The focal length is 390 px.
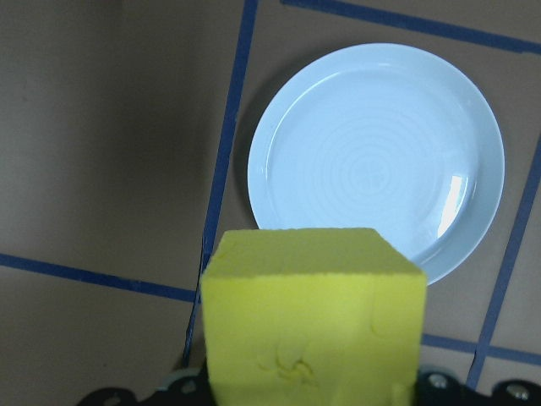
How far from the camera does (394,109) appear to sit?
29.5 cm

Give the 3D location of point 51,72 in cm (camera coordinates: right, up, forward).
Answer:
(-16.8, 9.9, 29.6)

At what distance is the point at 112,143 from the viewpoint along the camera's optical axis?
0.304 m

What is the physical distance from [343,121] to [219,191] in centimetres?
11.0

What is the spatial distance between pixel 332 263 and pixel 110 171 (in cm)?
24.8

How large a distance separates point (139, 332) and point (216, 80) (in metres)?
0.216

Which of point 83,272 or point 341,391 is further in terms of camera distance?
point 83,272

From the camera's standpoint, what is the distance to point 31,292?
32.4 centimetres

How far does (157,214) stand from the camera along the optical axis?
313mm

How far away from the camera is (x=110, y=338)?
0.331 m

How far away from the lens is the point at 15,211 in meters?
0.313

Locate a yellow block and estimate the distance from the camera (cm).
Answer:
(312, 317), 10.6 cm

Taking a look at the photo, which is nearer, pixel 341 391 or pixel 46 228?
pixel 341 391

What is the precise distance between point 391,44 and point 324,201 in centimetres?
12.5

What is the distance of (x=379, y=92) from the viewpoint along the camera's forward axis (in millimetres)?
293

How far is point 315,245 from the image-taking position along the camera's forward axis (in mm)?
127

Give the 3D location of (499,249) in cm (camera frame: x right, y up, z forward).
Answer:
(18.2, -3.8, 31.6)
